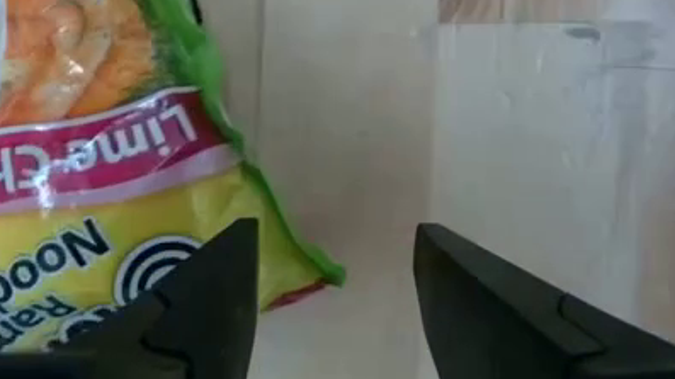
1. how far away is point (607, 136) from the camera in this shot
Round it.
0.12 meters.
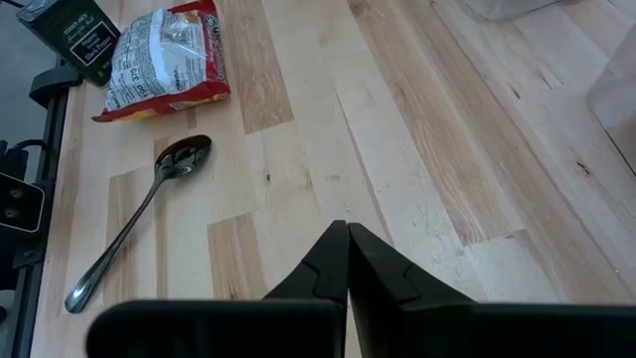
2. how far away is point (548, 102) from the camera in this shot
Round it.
0.26 meters.
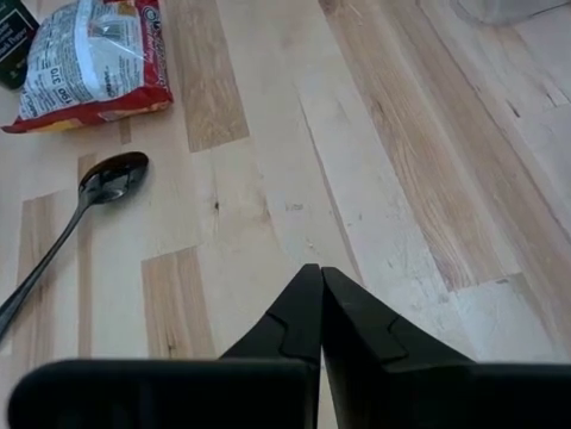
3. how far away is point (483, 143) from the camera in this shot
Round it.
0.26 meters.
